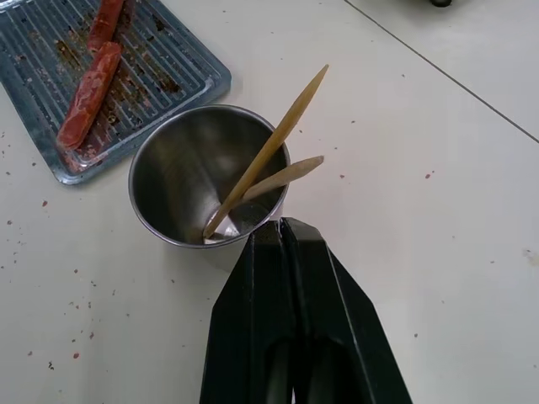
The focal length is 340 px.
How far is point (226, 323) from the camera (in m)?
0.061
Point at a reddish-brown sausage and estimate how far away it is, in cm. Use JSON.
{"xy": [90, 93], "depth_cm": 25.8}
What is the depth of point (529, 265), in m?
0.202
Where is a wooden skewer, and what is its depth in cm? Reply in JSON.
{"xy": [300, 168], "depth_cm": 15.1}
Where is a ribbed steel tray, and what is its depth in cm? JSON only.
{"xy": [167, 73], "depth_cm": 27.9}
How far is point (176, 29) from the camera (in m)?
0.300
